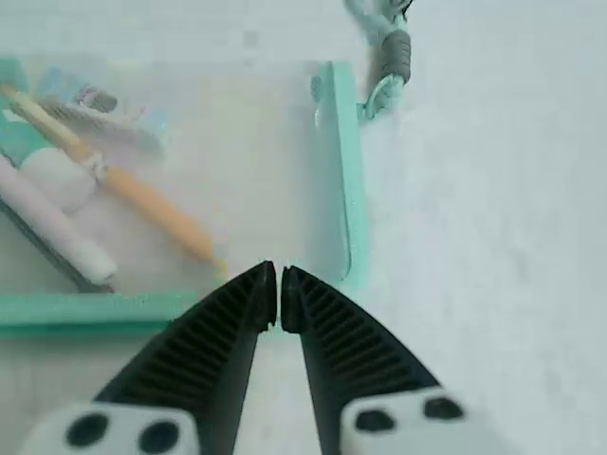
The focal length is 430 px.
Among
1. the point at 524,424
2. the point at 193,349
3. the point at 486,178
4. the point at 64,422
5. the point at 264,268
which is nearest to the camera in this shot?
the point at 64,422

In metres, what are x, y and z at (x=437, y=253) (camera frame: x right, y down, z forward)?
(0.059, 0.012, 0.204)

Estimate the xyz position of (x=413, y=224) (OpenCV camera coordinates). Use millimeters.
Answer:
(48, -2, 210)

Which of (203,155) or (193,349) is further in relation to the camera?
(203,155)

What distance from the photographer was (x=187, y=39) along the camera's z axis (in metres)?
0.25

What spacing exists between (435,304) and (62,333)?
156mm

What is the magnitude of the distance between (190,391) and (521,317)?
0.16 metres

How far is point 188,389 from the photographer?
0.286 ft

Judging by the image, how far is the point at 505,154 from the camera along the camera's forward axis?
0.24m

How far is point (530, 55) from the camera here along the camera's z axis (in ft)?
0.92

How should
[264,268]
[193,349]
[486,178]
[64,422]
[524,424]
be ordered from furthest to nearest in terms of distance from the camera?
[486,178], [524,424], [264,268], [193,349], [64,422]

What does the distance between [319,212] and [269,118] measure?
0.207ft

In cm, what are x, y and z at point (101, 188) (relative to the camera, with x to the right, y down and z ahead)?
(-10.0, -1.9, 20.2)

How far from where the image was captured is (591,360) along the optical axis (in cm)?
18.7

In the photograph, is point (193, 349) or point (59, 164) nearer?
point (193, 349)

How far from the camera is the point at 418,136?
238 millimetres

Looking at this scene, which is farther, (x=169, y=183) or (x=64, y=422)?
(x=169, y=183)

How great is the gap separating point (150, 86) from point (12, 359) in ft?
0.48

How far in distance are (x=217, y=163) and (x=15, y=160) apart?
9.3cm

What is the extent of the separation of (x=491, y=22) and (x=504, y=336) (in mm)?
219

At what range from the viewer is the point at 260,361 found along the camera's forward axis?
17.2 centimetres

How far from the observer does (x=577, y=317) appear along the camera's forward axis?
196mm

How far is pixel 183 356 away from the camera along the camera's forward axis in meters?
0.10
